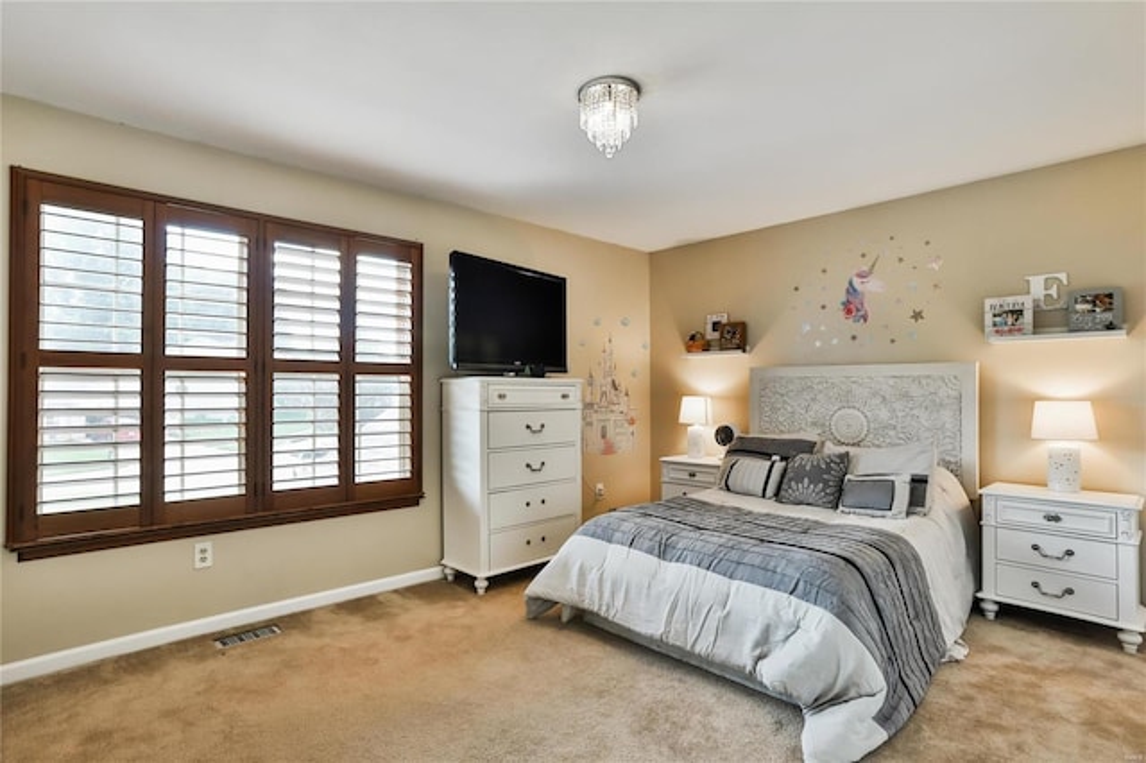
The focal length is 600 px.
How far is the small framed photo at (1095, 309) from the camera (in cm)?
304.7
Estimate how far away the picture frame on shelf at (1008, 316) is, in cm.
331.4
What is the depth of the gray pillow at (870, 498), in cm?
302.7
